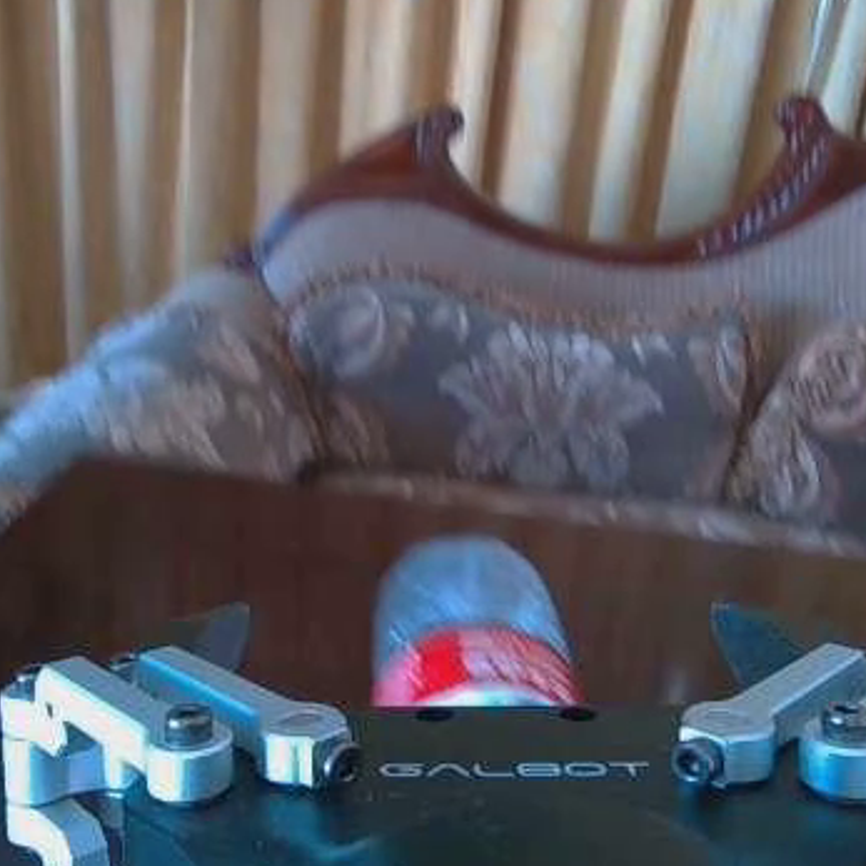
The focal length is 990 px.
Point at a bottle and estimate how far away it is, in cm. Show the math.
Pixel: (465, 617)
Endpoints: (375, 621), (560, 621)
Span in pixels = 560 − 375 = 185 px
Real span ≈ 6.3 cm
Depth = focal length × real span ÷ span in pixels = 990 × 6.3 ÷ 185 = 33.7 cm
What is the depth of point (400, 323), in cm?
139.9
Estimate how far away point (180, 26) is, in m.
2.085
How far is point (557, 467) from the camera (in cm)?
140.6
